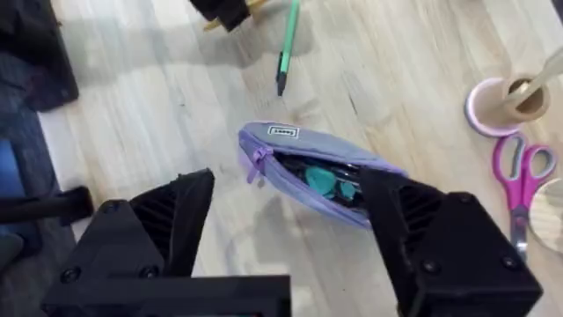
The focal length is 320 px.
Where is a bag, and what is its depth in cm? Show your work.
Position in the image: (297, 173)
Endpoints: (302, 203), (330, 134)
Apparent size = √((330 - 302)² + (203 - 134)²) = 74 px
Real size ≈ 9.3 cm
Distance from the camera = focal length · real size / apparent size = 320 · 9.3 / 74 = 40.2 cm
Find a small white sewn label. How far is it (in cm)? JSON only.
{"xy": [286, 131], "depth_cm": 40.3}
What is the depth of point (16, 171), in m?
1.342
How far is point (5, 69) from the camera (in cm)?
143.7
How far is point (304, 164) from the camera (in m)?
0.416
